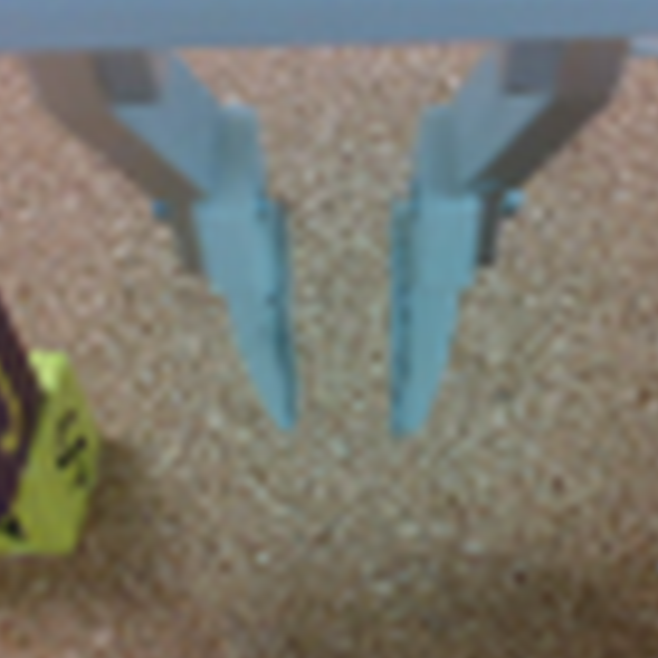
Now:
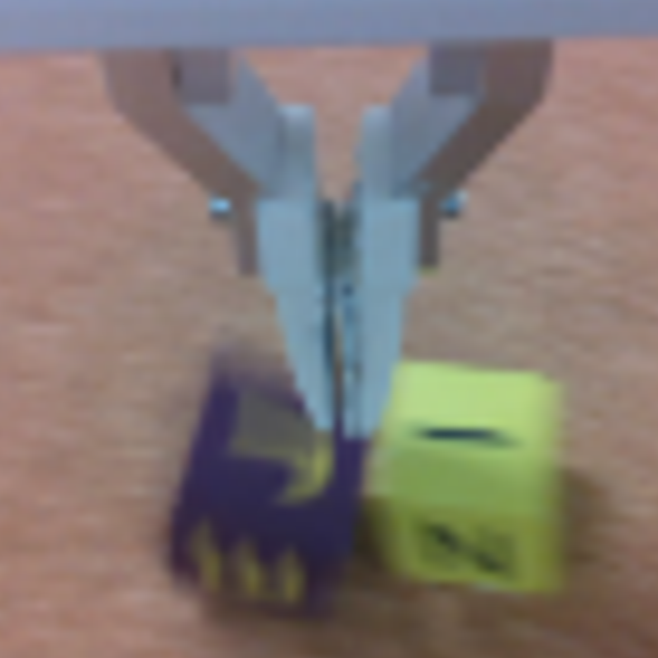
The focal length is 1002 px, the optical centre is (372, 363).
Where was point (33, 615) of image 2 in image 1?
out of view
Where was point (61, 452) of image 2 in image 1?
out of view
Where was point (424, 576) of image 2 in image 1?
out of view
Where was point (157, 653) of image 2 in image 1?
out of view
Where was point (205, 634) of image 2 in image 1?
out of view
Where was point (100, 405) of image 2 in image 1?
out of view
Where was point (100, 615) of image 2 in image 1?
out of view
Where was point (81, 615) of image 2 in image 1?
out of view
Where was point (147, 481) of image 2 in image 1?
out of view
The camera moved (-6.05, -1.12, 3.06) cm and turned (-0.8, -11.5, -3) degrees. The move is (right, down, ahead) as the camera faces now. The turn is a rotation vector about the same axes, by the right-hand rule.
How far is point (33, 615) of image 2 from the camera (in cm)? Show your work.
In image 1: out of view, so can't triangulate
Estimated depth: about 23.6 cm
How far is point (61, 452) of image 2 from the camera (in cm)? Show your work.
In image 1: out of view, so can't triangulate
Estimated depth: about 26.3 cm
